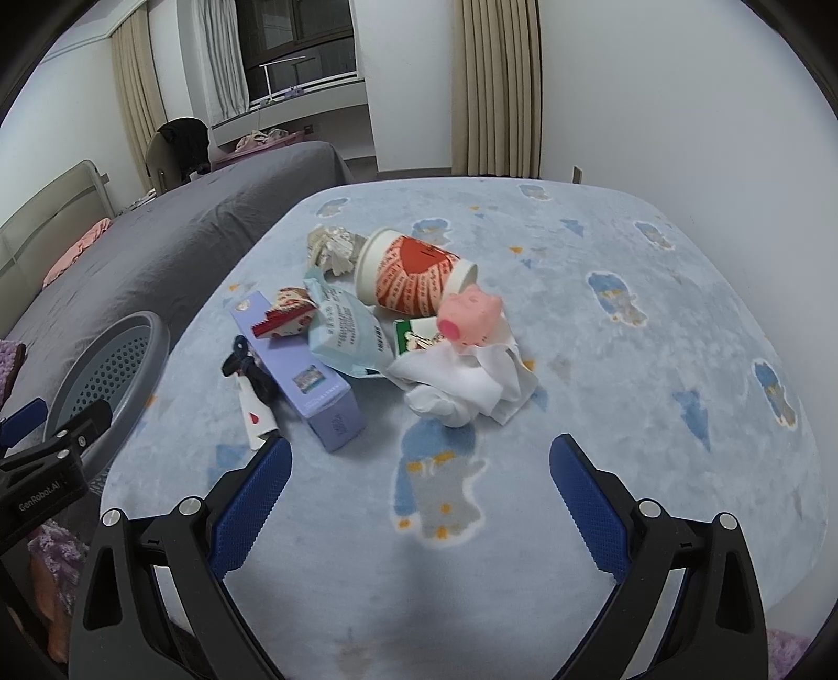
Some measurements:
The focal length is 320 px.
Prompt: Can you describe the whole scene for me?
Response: A pile of small things, including a red and white paper cup, a long lavender box, a light blue packet, crumpled white tissue and a pink pig toy, sits on a light blue patterned surface. Black gripper jaws with blue pads come in from the bottom of the view. Behind are a grey-covered bed, beige curtains and a window, with a grey perforated basket off to the left.

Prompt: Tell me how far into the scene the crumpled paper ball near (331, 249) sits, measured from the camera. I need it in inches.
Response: 11.6 inches.

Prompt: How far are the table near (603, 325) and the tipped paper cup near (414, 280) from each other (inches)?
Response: 6.6 inches.

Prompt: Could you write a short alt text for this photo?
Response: Gripper jaws facing a cluttered pile of small items on a pale blue patterned surface.

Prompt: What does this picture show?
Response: A gripper's two blue-padded jaws reach towards a small pile of odds and ends, including a paper cup and a pink pig toy, on a light blue patterned surface in a bedroom.

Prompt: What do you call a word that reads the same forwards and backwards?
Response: A palindrome

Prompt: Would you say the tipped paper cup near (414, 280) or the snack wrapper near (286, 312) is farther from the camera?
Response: The tipped paper cup.

